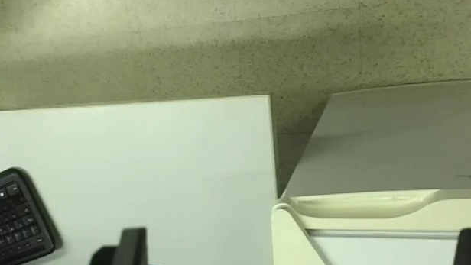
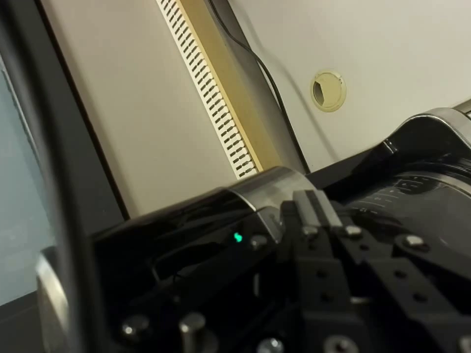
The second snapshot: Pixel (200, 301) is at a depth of 9 centimetres.
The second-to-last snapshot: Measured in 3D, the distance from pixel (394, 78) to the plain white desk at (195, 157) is 79 centimetres.
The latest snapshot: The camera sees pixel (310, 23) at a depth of 59 centimetres.
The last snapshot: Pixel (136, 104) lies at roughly 59 centimetres from the camera.
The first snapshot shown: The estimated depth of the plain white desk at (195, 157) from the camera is 84 centimetres.
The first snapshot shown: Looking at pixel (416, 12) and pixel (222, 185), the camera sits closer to pixel (222, 185).
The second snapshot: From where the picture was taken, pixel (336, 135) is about 61 centimetres away.
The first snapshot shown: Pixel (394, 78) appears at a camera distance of 146 centimetres.
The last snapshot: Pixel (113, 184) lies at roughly 53 centimetres from the camera.
